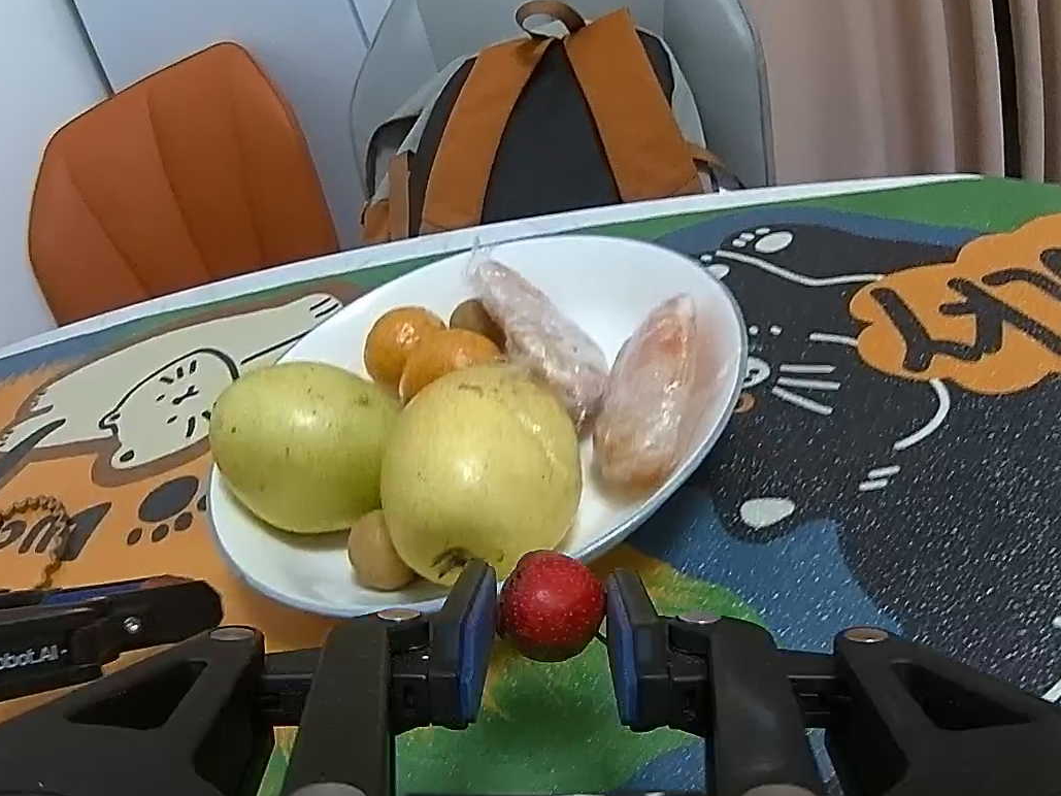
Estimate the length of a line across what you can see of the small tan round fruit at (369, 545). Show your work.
Actual size ≈ 2.5 cm
Endpoints: (356, 521), (392, 589)
Apparent size = √((392 − 356)² + (589 − 521)²) = 77 px
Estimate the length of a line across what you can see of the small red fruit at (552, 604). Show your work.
Actual size ≈ 1.9 cm
Endpoints: (519, 651), (581, 563)
Apparent size = √((581 − 519)² + (651 − 563)²) = 108 px
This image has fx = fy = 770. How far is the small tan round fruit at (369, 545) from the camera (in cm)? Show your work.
Distance from the camera = focal length × actual size / apparent size = 770 × 2.5 / 77 = 25.0 cm
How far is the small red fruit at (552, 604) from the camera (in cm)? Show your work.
Distance from the camera = focal length × actual size / apparent size = 770 × 1.9 / 108 = 13.5 cm
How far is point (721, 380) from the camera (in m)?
0.241
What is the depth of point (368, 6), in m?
0.975
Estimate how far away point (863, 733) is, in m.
0.075
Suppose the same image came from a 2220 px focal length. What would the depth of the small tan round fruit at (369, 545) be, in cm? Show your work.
Distance from the camera = focal length × actual size / apparent size = 2220 × 2.5 / 77 = 72.1 cm
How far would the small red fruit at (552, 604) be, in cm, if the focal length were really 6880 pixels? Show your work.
Distance from the camera = focal length × actual size / apparent size = 6880 × 1.9 / 108 = 121.0 cm
